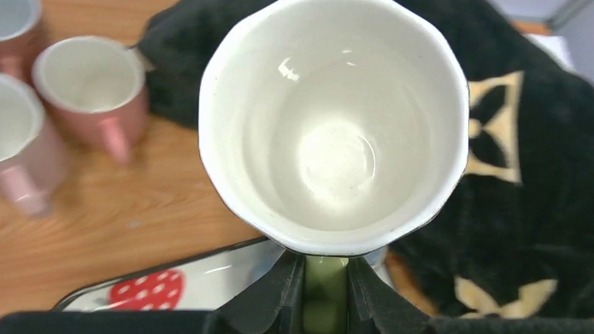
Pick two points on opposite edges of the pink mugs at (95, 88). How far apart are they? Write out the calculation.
Actual size ~ 9.4 cm
Edge pixels: (72, 130), (121, 44)
Size in the image = sqrt((121 - 72)**2 + (130 - 44)**2) = 99 px
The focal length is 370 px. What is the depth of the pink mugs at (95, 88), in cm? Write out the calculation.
Depth = focal length * actual size / size in the image = 370 * 9.4 / 99 = 35.1 cm
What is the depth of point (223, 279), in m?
0.402
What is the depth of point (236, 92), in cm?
11.6
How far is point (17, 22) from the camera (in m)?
0.330
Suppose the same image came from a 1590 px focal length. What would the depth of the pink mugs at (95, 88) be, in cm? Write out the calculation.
Depth = focal length * actual size / size in the image = 1590 * 9.4 / 99 = 151.0 cm
